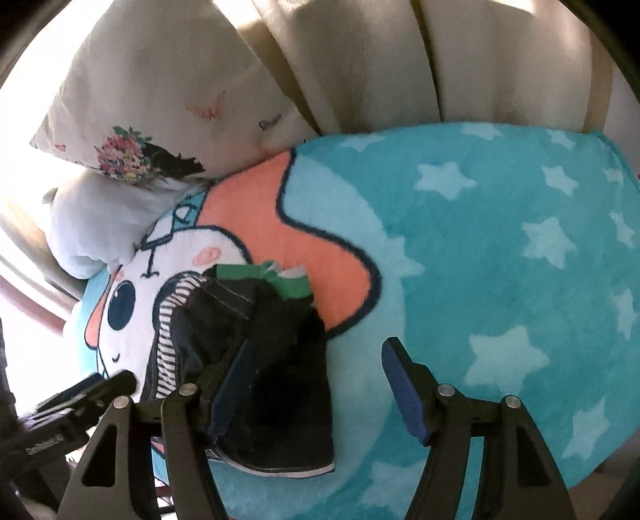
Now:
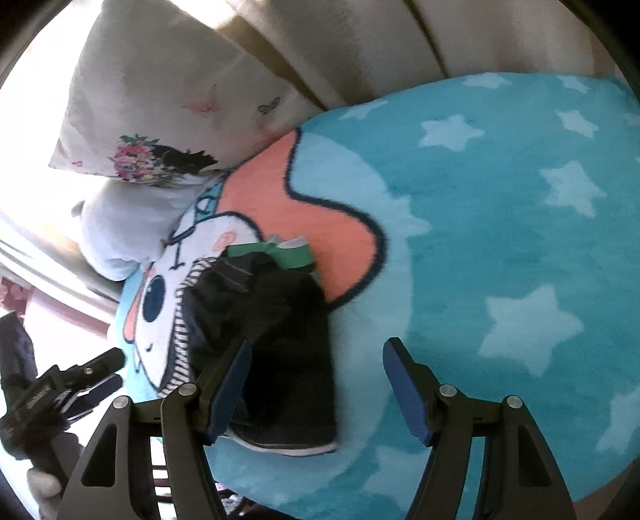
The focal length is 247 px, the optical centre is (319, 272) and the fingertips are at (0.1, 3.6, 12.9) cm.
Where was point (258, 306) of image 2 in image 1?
[258, 333]
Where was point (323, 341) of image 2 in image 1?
[322, 369]
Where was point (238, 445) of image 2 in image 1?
[231, 467]
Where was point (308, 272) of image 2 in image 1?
[308, 304]
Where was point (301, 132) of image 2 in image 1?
[296, 154]
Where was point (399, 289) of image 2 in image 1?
[392, 324]
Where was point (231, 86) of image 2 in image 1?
[239, 95]
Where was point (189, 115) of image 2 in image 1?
[190, 117]
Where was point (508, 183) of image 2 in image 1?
[493, 234]
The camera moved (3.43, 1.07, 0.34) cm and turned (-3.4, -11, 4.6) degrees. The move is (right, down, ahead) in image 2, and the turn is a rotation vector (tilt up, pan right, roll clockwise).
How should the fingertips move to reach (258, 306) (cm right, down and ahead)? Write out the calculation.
Match in image 1: (258, 333)
Lens distortion: small
Without the rotation = (258, 333) rotated by (3.4, 11, -4.6) degrees = (311, 319)
Parallax in x = 311 − 258 = 53 px
Pixels from centre = 311 − 319 = -8 px
Depth = (focal length × move right − pixels from centre × move ahead) / parallax = (247 × 3.43 − (-8) × 0.34) / 53 = (847.21 − (-2.72)) / 53 = 849.93 / 53 = 16.0 cm
Right of the camera ≈ -4.1 cm
Down from the camera ≈ 2.3 cm
From the fingertips = (right, down, depth) − fingertips = (-4.1, 2.3, 16.0) − (0.1, 3.6, 12.9) = (-4.2, -1.3, 3.1) cm
Between the fingers? no
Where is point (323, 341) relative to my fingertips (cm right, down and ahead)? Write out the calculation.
Match in image 1: (322, 369)
Lens distortion: small
Without the rotation = (322, 369) rotated by (3.4, 11, -4.6) degrees = (377, 352)
Parallax in x = 377 − 323 = 54 px
Pixels from centre = 377 − 319 = 58 px
Depth = (focal length × move right − pixels from centre × move ahead) / parallax = (247 × 3.43 − 58 × 0.34) / 54 = (847.21 − 19.72) / 54 = 827.49 / 54 = 15.3 cm
Right of the camera = (x − centre x) × depth / focal length = (323 − 319) × 15.3 / 247 = 0.2 cm
Down from the camera = (y − centre y) × depth / focal length = (341 − 272) × 15.3 / 247 = 4.3 cm
From the fingertips = (right, down, depth) − fingertips = (0.2, 4.3, 15.3) − (0.1, 3.6, 12.9) = (0.1, 0.7, 2.4) cm
Between the fingers? no
